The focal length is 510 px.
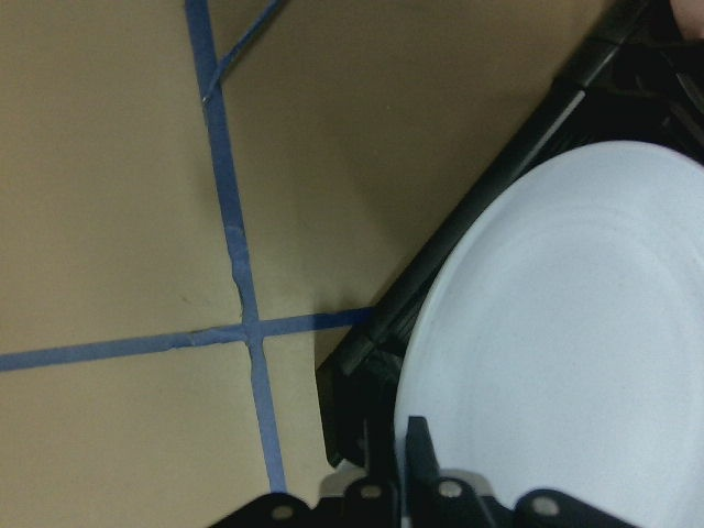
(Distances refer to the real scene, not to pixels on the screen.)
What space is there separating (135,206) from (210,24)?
90 millimetres

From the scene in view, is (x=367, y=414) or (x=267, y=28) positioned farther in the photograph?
(x=367, y=414)

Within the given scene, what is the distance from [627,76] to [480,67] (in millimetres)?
70

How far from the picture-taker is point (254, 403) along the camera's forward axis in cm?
28.8

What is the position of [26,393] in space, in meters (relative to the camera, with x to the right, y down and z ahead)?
(-0.171, 0.066, 0.265)

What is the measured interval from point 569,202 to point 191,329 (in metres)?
0.19

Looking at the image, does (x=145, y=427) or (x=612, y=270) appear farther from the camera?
(x=145, y=427)

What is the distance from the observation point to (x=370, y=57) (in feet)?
0.78

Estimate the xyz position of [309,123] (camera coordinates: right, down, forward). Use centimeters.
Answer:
(-2.2, -6.8, 24.3)

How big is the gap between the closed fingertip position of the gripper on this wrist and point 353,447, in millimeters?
82

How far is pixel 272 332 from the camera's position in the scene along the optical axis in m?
0.28

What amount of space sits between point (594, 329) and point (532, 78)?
12.7 centimetres

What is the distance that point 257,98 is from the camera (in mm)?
236

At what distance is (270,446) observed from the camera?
0.30 metres

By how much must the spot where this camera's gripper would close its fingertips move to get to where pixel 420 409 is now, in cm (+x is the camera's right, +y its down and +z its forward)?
(1.1, -0.6, 2.2)

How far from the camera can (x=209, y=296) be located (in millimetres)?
263

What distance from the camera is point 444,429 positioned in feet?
0.63

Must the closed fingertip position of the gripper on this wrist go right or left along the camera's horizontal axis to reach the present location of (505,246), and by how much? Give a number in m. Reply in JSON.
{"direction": "right", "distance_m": 0.042}

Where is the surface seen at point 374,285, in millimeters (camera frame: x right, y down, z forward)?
(11, 10, 275)

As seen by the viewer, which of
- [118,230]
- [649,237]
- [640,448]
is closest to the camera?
[649,237]

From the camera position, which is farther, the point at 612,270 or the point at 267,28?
the point at 267,28

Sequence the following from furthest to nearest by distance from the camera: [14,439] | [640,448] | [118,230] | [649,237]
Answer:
[14,439], [118,230], [640,448], [649,237]

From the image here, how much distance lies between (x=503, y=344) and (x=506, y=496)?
0.07 m

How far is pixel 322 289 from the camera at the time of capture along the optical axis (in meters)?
0.27

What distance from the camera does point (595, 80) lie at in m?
0.24

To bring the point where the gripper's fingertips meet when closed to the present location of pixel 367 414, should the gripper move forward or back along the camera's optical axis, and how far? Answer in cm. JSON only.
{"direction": "forward", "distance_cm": 8.8}

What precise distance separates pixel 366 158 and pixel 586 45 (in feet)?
0.40
